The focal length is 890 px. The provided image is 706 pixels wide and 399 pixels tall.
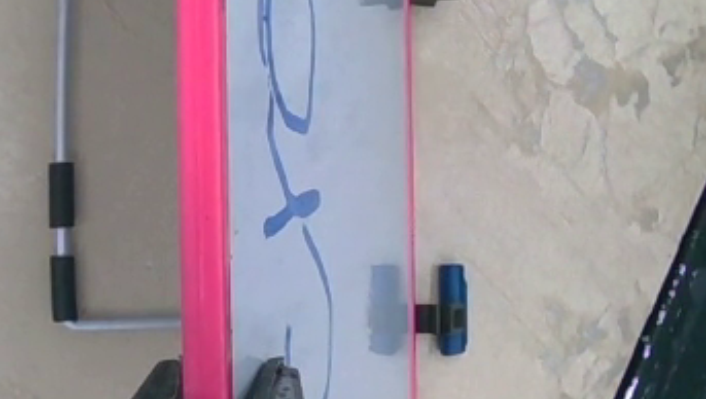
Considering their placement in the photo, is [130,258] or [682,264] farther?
[682,264]

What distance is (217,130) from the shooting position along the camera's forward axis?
0.12m

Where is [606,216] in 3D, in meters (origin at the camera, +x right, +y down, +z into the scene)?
(0.124, 0.009, 0.452)

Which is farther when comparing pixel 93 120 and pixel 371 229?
pixel 93 120

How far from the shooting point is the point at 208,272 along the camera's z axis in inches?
4.55

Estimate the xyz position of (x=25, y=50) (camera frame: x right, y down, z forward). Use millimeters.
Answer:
(-132, -60, 346)

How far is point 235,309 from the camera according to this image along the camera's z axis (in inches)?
4.75

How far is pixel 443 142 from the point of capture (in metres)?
0.42

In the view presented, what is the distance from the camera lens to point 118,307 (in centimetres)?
35.5

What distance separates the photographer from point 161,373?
132 millimetres

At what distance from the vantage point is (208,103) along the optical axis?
0.12 m

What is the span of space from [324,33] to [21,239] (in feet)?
0.66

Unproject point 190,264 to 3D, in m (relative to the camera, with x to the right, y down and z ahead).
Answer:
(-0.022, 0.009, 0.116)

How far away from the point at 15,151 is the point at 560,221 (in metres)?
0.26

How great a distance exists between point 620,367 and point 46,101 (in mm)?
302

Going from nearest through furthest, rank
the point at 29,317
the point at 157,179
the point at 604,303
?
the point at 29,317
the point at 157,179
the point at 604,303

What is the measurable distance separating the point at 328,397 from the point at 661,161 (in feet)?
1.07

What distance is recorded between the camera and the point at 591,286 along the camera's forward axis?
44.7 centimetres

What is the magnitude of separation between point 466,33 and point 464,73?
0.02 metres

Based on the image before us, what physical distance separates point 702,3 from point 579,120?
0.10 meters

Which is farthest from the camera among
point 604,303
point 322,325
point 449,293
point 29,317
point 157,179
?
point 604,303

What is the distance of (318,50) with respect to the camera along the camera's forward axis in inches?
7.28

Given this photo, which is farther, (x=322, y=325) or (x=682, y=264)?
(x=682, y=264)
